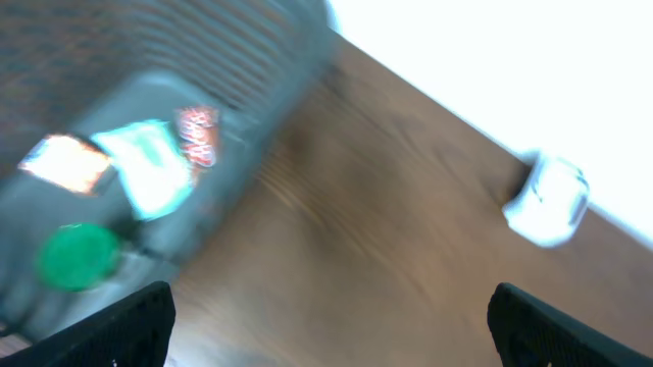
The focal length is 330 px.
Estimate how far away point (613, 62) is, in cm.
44.9
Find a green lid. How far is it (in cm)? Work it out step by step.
Position in the image: (80, 251)
Edge pixels: (78, 224), (78, 290)
Span in the image = 290 - 224 = 66 px
Real span: about 6.3 cm
Distance from the camera = focal length * real span / span in the image = 330 * 6.3 / 66 = 31.5 cm
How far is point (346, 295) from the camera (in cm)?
48.0
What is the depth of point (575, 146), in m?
0.567
